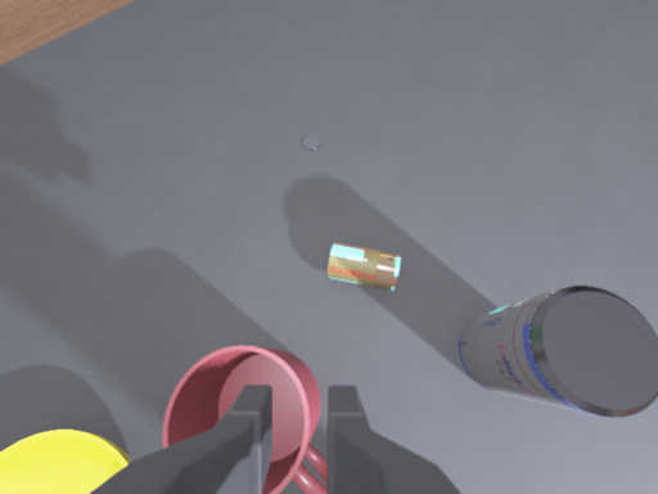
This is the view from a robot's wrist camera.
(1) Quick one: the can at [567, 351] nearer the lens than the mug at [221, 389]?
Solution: yes
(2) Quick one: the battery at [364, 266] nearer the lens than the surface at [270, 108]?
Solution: yes
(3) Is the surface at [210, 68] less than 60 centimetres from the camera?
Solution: yes
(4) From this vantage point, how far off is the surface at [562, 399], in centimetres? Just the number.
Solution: 16.3
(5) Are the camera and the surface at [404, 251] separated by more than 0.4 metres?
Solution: no
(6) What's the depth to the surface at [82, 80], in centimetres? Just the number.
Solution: 40.9
